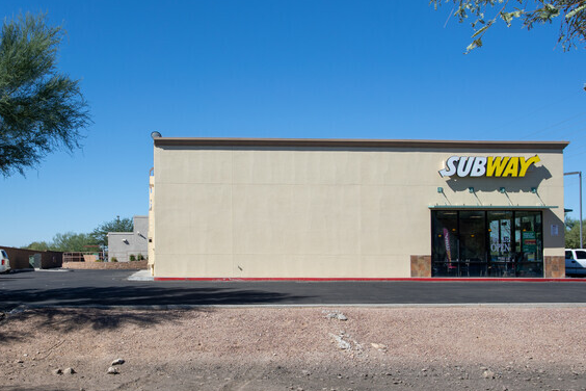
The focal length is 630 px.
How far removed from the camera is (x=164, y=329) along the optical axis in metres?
12.5

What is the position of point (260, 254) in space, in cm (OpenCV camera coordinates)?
(-143, 255, 2715)

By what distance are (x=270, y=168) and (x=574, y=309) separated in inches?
580

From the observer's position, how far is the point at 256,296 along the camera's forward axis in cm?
1731

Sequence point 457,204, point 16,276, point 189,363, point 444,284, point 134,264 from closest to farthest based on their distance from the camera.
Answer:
point 189,363, point 444,284, point 457,204, point 16,276, point 134,264

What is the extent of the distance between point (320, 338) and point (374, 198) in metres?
16.2

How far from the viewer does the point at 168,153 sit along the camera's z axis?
2715 cm

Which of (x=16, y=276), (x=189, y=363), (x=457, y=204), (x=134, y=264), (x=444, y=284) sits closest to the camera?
(x=189, y=363)

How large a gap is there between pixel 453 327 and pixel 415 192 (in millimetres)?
15342

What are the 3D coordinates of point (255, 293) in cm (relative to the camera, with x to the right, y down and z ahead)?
(-111, 287, 1829)

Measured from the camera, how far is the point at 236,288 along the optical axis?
2015 centimetres

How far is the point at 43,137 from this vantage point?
14.5 meters

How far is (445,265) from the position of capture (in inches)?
1129

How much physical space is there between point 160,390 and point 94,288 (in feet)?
40.2

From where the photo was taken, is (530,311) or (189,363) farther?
(530,311)

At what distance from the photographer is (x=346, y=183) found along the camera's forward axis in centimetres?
2789

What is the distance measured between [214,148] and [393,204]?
8.21 metres

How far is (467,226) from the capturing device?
95.8ft

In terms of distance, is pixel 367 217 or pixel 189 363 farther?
pixel 367 217

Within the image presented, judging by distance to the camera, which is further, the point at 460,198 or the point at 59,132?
the point at 460,198

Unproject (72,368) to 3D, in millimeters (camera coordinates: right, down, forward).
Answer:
(-3849, 3021, 10623)

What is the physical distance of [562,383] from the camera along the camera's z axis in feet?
34.6

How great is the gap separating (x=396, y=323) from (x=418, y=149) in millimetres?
16200
